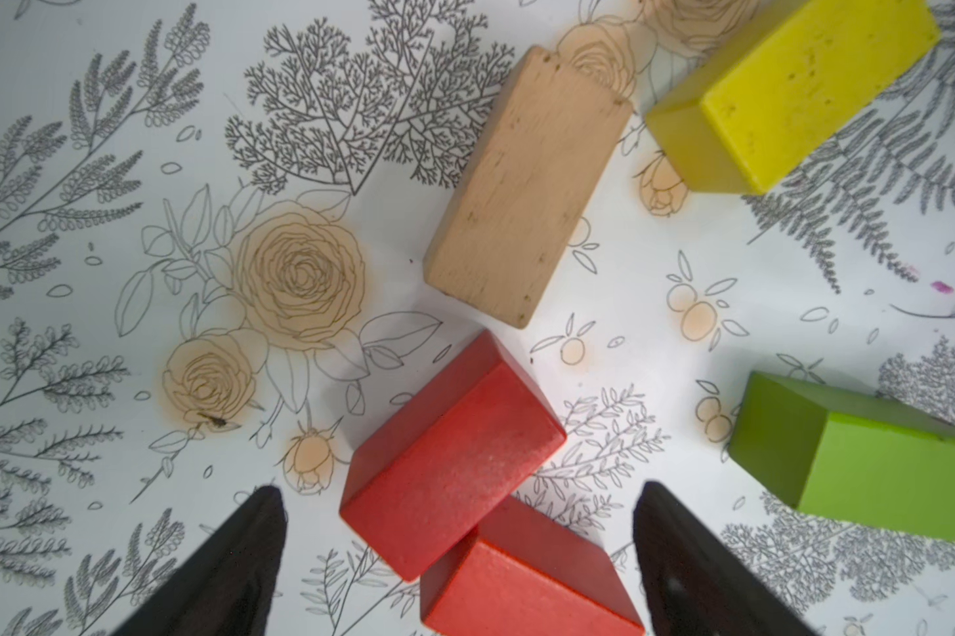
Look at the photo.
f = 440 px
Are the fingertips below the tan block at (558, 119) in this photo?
Yes.
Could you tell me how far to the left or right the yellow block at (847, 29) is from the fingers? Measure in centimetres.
Roughly 9.7 cm to the right.
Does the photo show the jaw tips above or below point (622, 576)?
The jaw tips appear above point (622, 576) in the photo.
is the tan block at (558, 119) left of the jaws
no
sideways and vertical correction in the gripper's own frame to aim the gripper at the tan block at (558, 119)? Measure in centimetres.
Shift 2.5 cm to the right and 6.7 cm up.
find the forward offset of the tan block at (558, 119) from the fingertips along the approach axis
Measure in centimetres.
It's 4.8 cm.
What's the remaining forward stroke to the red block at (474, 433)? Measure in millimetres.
Looks like 23 mm.
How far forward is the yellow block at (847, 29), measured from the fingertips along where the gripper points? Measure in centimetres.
I'd say 5.9 cm.
